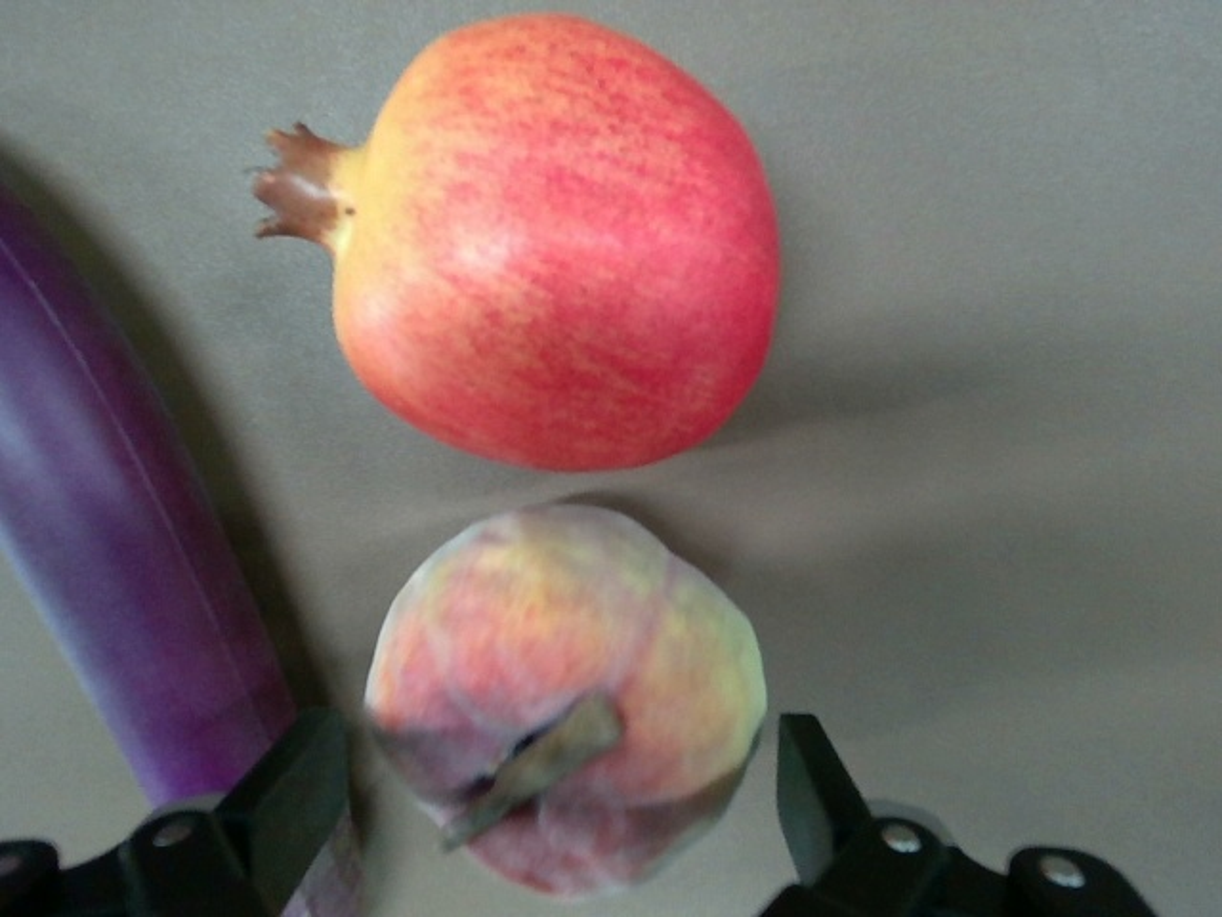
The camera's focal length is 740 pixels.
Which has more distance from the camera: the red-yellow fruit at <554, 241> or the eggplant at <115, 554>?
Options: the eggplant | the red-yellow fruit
the eggplant
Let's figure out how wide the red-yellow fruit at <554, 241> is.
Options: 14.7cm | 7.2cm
7.2cm
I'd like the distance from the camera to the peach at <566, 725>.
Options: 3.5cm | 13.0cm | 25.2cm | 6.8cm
13.0cm
